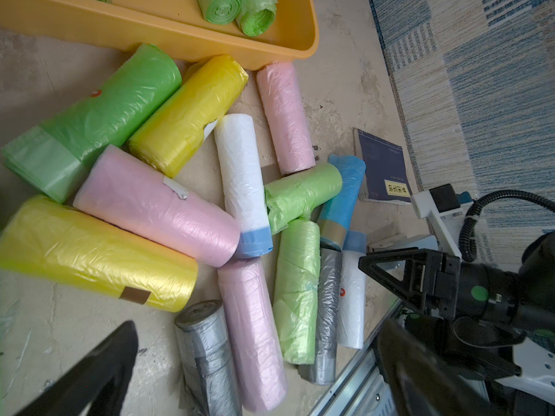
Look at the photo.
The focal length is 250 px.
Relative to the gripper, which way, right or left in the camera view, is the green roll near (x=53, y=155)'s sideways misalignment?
left
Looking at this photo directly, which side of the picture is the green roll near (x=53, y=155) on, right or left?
left
